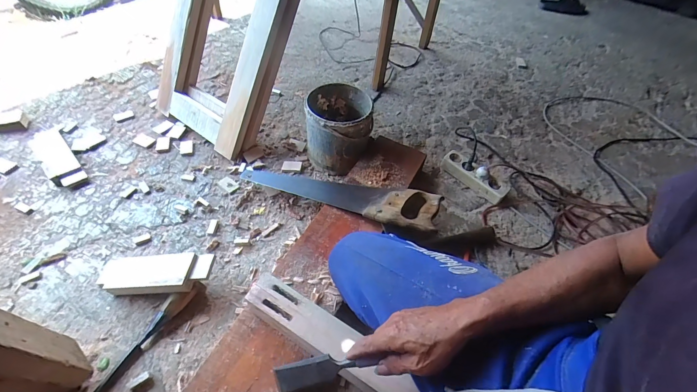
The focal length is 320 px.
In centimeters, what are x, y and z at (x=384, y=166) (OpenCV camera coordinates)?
(9.6, -7.9, 85.5)

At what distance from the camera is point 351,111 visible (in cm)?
95.1

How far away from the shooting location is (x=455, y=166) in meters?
0.908

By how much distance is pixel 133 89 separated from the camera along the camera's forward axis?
1090 millimetres

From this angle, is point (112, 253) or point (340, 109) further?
point (340, 109)

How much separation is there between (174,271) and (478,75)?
1.303 m

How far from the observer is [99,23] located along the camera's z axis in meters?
1.263

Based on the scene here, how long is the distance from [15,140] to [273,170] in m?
0.718

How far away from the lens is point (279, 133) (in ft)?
3.322

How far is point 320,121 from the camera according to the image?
771 millimetres

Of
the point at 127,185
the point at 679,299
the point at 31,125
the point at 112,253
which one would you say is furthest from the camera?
the point at 31,125

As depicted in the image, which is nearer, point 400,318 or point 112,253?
point 400,318

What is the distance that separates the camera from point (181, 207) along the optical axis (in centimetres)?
80.4

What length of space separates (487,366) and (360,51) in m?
1.249

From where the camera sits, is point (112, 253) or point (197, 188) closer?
point (112, 253)

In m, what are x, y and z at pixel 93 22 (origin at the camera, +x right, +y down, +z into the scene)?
(-1.012, -0.688, 1.265)

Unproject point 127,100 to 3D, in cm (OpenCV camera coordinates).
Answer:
(-73.2, -31.7, 105.4)

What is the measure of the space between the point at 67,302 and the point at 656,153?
1.707m

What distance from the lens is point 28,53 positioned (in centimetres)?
120.7

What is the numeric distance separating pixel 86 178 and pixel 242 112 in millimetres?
438

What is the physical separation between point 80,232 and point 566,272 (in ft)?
3.119

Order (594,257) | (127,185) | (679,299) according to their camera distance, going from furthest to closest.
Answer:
1. (127,185)
2. (594,257)
3. (679,299)

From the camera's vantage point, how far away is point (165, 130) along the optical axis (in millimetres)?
968
